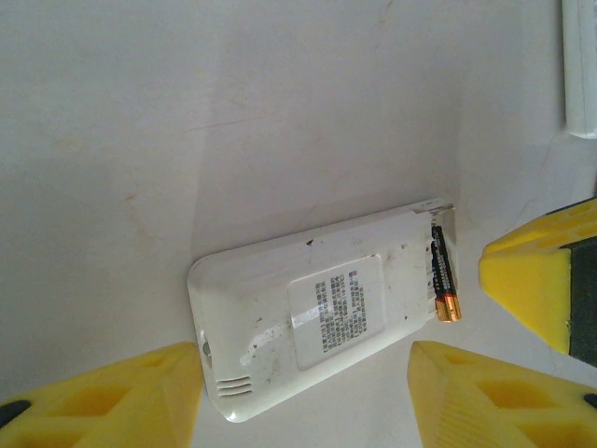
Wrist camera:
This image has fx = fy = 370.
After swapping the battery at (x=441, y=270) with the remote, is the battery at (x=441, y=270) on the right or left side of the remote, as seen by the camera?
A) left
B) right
A
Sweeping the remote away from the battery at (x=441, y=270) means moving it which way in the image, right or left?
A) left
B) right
A
